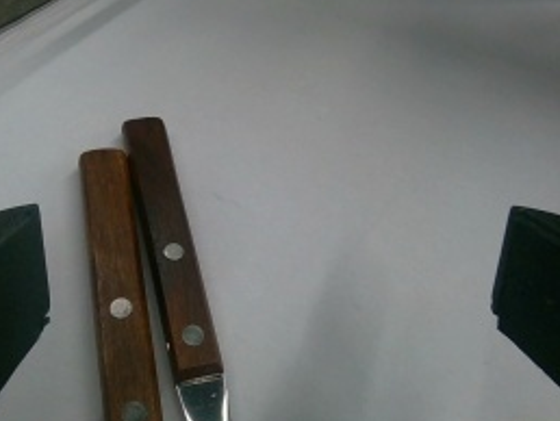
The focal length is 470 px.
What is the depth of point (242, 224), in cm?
16.3
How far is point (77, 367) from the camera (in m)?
0.125
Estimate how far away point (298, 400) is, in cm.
12.6
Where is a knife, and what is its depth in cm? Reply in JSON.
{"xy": [196, 359], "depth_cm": 12.0}
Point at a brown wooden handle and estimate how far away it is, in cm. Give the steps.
Location: (118, 289)
Edge pixels: (94, 304), (144, 297)
Span in the image = √((144 − 94)² + (304 − 297)²) = 50 px
True span ≈ 1.3 cm
Distance from the camera = focal length × true span / span in the image = 470 × 1.3 / 50 = 12.2 cm
